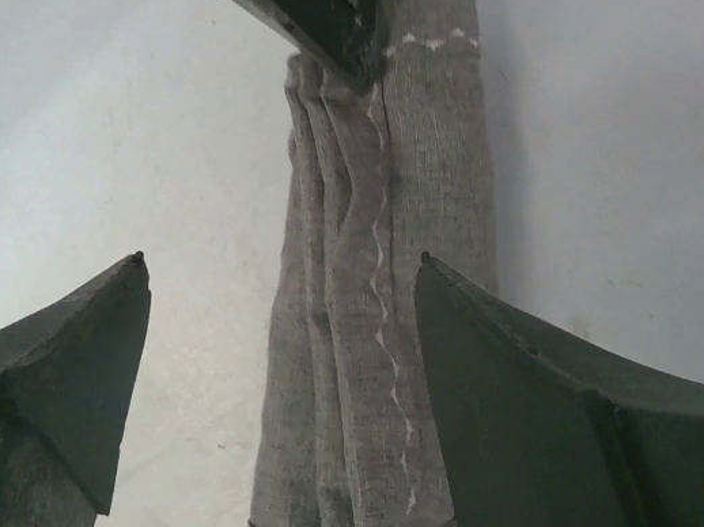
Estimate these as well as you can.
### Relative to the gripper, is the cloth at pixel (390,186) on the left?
No.

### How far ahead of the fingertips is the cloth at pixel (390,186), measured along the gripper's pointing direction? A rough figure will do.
~0.08 metres.

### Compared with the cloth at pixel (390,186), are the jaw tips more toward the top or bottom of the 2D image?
Bottom.

